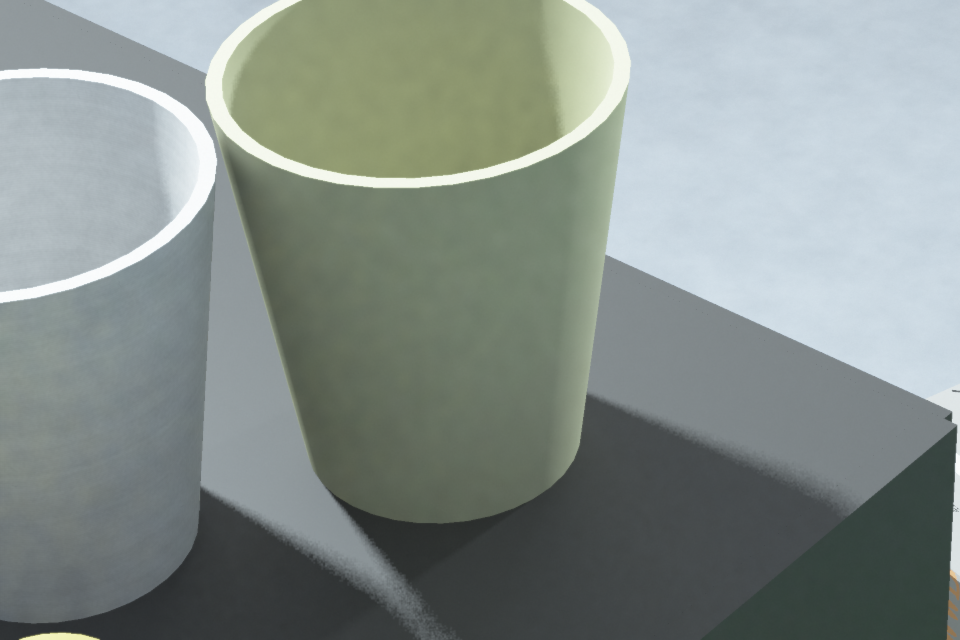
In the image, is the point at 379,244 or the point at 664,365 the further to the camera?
the point at 664,365

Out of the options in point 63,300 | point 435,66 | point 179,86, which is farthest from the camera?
point 179,86

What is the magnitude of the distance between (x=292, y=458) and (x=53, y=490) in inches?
2.85

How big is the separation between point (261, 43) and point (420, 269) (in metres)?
0.065

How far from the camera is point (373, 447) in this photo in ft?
1.925

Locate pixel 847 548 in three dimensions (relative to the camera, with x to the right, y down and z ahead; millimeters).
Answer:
(71, 44, 597)

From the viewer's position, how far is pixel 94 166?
0.589m

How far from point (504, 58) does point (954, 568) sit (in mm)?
182

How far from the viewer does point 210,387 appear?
0.637m

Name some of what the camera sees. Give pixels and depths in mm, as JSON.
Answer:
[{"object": "cup", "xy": [436, 272], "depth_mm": 553}]

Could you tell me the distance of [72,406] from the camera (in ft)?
1.783

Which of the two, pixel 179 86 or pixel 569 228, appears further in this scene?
pixel 179 86

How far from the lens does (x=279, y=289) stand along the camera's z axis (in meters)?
0.573

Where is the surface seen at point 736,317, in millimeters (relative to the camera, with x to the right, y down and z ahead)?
(54, -1, 648)

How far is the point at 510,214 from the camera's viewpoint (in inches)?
21.58

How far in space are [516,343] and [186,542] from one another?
0.250 feet

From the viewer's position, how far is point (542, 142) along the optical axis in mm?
606

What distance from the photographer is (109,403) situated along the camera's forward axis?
0.547 metres
